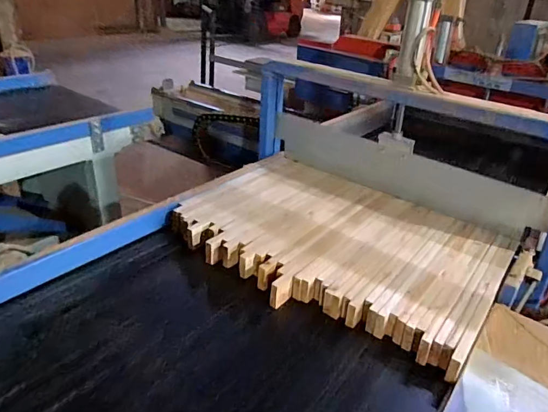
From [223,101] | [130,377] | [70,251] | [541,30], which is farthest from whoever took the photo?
[223,101]

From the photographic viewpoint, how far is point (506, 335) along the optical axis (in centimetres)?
86.2

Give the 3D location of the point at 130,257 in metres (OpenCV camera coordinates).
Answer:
(-0.336, 0.119, 1.057)

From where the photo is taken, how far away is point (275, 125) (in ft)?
4.819

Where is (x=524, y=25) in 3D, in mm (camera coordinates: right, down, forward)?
(1388, -998, 2269)

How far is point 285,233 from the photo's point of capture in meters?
1.084

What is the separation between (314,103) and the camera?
8.555 feet

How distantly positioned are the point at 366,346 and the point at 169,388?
376 mm

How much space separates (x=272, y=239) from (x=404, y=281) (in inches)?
12.67

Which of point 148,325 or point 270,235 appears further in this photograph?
point 270,235

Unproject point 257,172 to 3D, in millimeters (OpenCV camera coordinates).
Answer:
(-50, -104, 1358)

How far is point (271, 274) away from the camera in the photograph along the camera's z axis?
965 millimetres

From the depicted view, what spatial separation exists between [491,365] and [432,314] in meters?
0.136

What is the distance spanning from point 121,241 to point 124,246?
0.015 m

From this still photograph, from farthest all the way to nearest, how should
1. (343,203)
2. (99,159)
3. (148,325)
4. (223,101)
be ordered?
(223,101), (99,159), (343,203), (148,325)

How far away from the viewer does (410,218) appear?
3.884 ft

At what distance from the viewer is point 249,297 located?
38.58 inches

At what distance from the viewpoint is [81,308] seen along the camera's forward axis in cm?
93.3

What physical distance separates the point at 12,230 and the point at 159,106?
3.684 feet

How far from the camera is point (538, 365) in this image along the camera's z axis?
2.676 feet

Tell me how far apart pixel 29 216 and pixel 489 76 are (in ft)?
7.397

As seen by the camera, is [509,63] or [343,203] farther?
[509,63]
